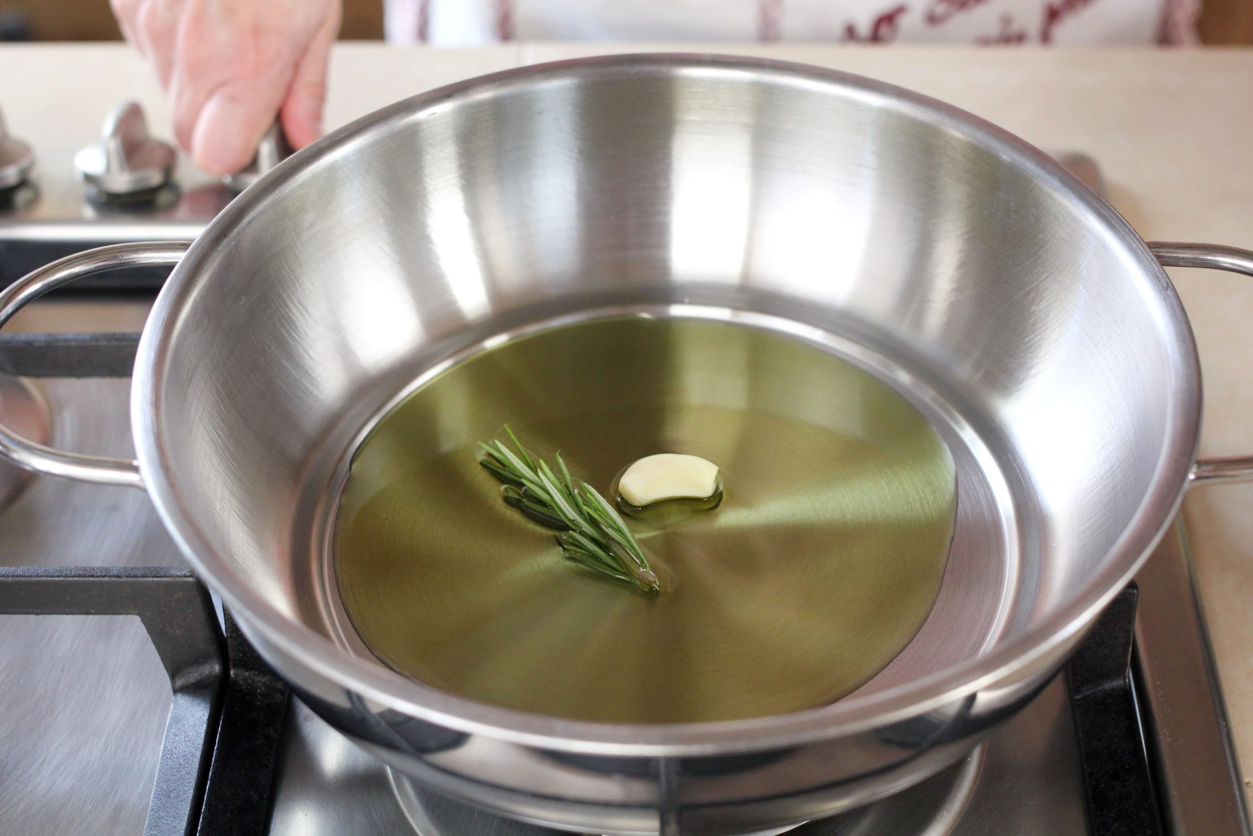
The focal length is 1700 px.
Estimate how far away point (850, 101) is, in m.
0.49
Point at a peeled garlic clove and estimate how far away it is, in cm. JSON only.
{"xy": [668, 479], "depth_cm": 45.8}
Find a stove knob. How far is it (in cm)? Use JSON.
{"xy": [126, 157], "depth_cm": 55.0}
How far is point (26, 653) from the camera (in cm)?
44.1
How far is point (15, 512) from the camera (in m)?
0.47
